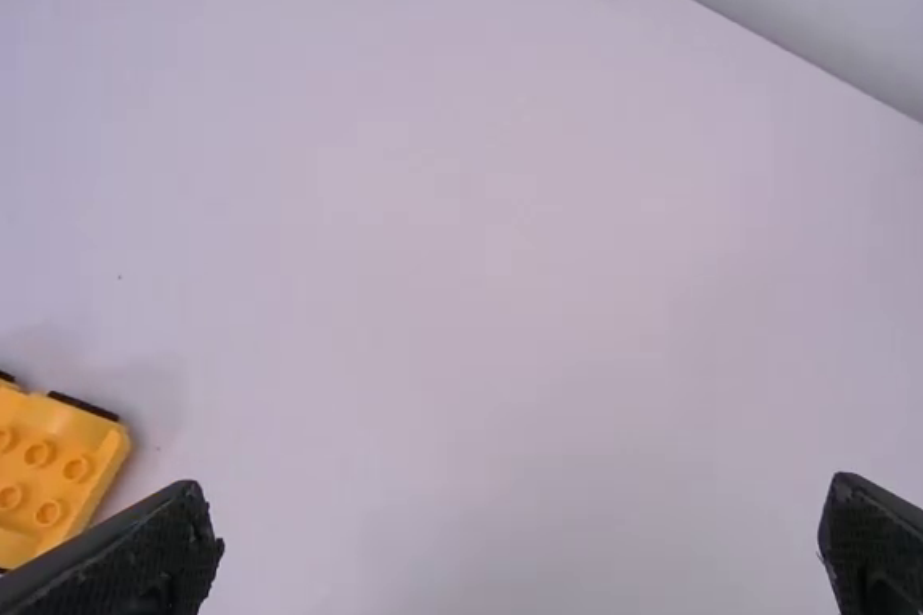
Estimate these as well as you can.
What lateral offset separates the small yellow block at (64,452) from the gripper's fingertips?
17 centimeters left
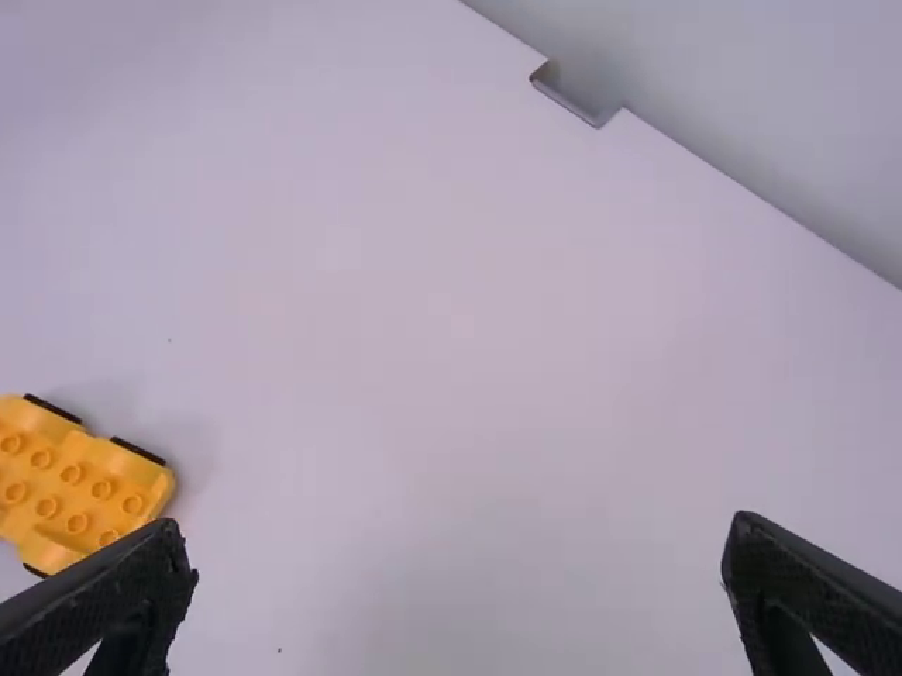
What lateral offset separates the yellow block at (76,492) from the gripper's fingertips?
17 centimeters left
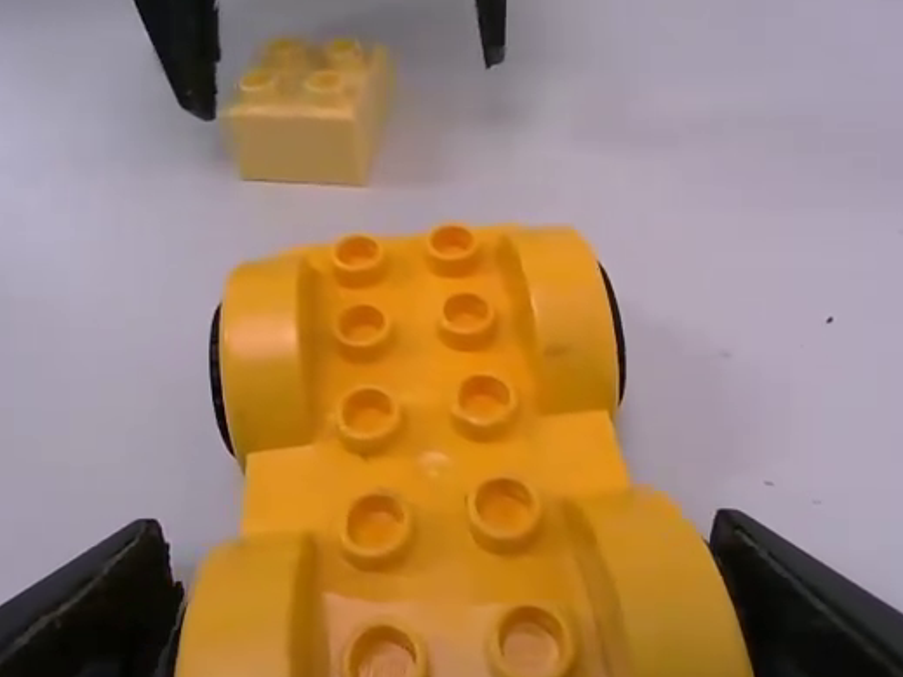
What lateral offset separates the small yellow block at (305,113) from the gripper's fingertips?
3 centimeters left
